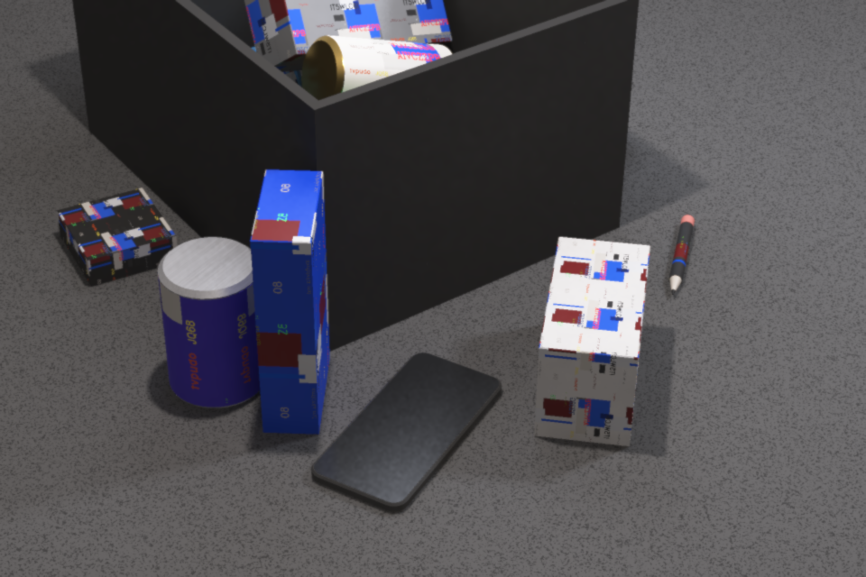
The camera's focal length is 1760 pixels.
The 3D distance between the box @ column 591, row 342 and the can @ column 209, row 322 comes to 1 ft.
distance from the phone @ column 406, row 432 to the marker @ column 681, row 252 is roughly 1 ft
